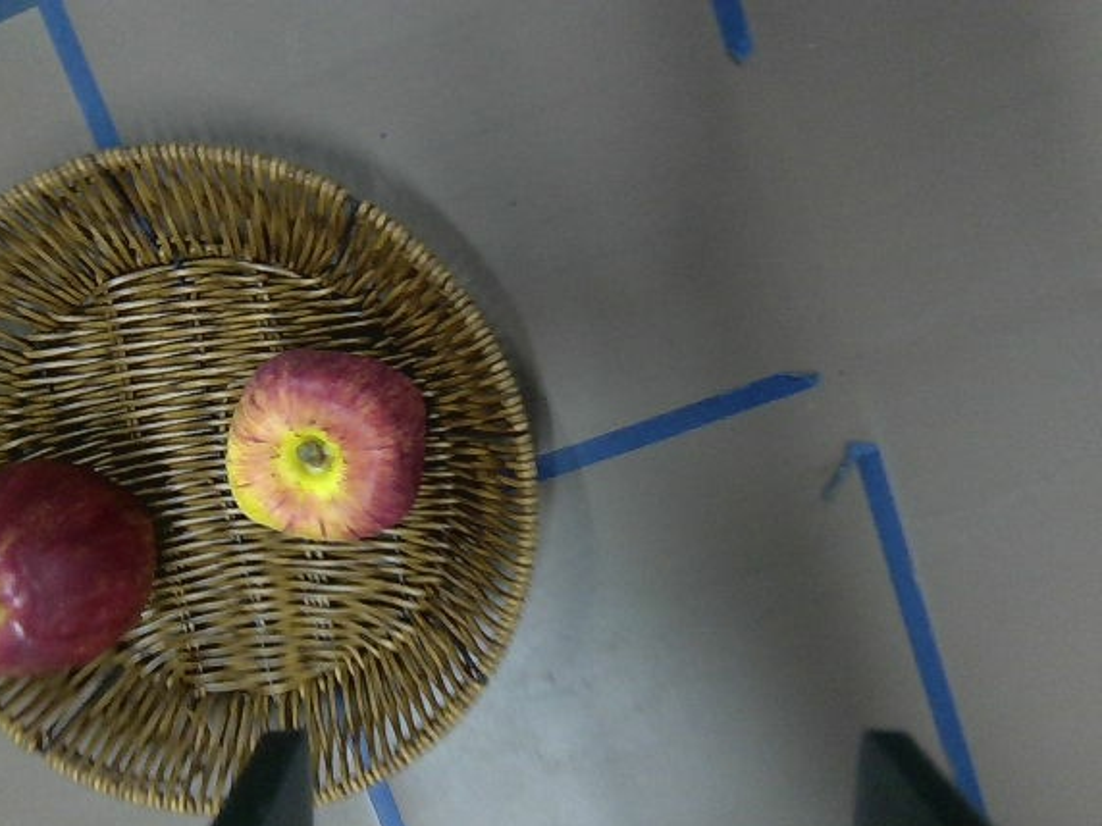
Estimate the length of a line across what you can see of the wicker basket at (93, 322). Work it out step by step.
Physical span ~ 24.5 cm
Opposite edges: (38, 175), (377, 780)
Span in pixels = sqrt((377 - 38)**2 + (780 - 175)**2) = 694 px
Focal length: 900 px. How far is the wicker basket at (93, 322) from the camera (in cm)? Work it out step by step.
Depth = focal length * physical span / span in pixels = 900 * 24.5 / 694 = 31.8 cm
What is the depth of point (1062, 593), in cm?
35.5
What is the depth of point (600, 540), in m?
0.361
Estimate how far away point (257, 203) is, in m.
0.315
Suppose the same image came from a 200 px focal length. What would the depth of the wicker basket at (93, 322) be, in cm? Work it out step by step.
Depth = focal length * physical span / span in pixels = 200 * 24.5 / 694 = 7.1 cm
